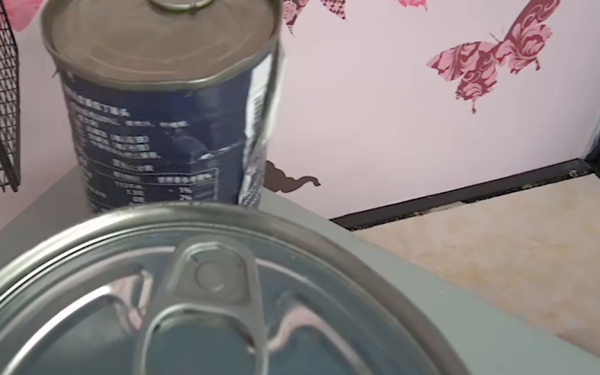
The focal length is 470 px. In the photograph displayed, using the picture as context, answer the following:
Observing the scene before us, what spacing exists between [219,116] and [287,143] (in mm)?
480

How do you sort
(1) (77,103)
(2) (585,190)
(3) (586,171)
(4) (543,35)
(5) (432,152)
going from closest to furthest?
(1) (77,103) < (4) (543,35) < (5) (432,152) < (2) (585,190) < (3) (586,171)

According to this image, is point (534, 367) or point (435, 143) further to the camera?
point (435, 143)

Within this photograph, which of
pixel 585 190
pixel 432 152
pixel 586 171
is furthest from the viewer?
pixel 586 171

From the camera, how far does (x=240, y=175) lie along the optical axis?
15.6 cm

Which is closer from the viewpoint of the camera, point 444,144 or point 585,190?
point 444,144

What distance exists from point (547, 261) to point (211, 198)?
670 millimetres

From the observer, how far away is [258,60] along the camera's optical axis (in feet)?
0.428

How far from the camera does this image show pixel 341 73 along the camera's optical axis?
0.573 m

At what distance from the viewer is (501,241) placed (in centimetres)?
73.3

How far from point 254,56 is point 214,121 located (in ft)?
0.065

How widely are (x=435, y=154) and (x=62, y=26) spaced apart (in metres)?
0.676

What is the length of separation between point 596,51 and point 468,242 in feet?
0.968

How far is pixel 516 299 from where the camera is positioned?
0.672 meters

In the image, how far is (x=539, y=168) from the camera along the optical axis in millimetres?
873

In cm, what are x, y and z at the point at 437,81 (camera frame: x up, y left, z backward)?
(12.5, -16.2, -65.8)

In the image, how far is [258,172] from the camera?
0.167m

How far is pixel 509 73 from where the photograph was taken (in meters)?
0.711

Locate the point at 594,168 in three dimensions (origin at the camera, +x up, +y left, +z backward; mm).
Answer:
(28, -450, -900)

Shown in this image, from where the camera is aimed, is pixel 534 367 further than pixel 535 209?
No

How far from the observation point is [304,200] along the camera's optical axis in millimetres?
695

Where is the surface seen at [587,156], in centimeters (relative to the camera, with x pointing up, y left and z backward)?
(4.6, -44.6, -90.9)

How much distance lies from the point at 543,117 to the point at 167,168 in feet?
2.545
